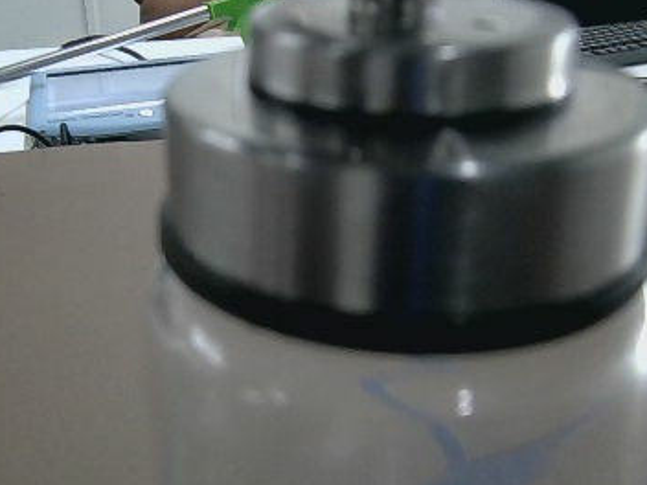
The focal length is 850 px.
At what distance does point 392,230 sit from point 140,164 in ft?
1.233

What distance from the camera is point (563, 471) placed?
0.936 ft

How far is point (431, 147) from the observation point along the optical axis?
0.273m

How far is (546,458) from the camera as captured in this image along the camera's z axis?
0.926ft

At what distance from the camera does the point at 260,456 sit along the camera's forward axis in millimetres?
260

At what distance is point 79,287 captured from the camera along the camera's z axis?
456 mm

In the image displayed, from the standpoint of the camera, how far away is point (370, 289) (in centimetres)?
26.9

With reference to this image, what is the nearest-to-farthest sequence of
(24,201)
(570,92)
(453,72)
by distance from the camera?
(453,72)
(570,92)
(24,201)

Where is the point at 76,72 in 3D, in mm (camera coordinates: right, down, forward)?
(-306, -211, 1041)

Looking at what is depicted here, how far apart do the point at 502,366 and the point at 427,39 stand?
11.2 centimetres

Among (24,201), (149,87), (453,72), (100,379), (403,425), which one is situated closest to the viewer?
(403,425)

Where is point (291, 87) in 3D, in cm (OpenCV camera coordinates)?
(-1.1, -5.3, 29.1)

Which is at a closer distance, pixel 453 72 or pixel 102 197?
pixel 453 72

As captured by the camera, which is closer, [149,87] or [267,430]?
[267,430]

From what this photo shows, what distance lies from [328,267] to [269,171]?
0.118 feet

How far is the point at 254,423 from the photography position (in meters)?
0.262

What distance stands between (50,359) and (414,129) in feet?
0.719

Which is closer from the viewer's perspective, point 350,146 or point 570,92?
point 350,146

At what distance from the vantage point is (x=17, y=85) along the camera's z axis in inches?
41.18

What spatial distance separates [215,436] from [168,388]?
38 millimetres

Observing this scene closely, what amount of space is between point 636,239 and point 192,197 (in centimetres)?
17.5

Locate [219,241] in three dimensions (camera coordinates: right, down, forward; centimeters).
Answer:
(-3.5, 0.0, 28.9)

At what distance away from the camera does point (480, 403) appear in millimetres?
273
